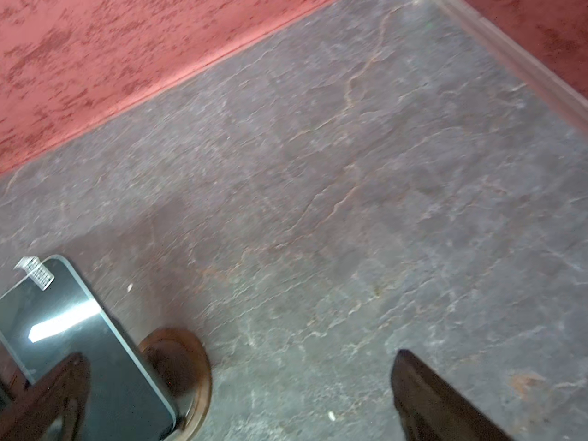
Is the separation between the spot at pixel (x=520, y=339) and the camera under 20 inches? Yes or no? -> yes
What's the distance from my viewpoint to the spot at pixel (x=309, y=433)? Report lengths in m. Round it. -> approximately 0.26 meters
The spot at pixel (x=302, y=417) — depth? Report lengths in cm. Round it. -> approximately 26 centimeters
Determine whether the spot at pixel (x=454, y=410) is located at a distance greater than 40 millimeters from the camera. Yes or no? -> yes
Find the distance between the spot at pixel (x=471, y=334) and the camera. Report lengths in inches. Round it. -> approximately 10 inches
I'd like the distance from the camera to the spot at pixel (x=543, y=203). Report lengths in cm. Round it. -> approximately 29 centimeters
